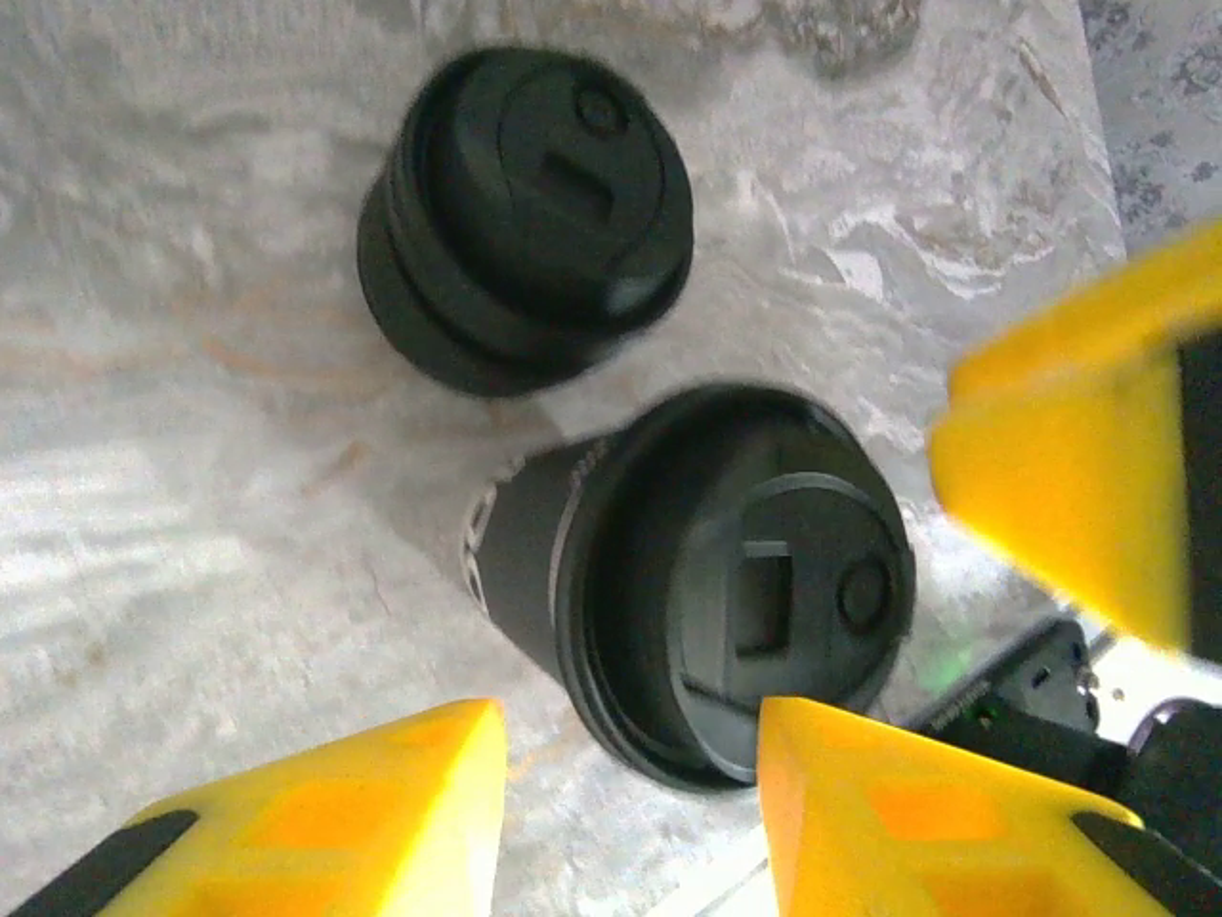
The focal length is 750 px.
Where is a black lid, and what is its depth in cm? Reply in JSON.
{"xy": [531, 224], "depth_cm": 18.2}
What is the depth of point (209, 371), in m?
0.208
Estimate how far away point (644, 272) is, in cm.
19.6
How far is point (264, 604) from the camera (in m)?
0.214
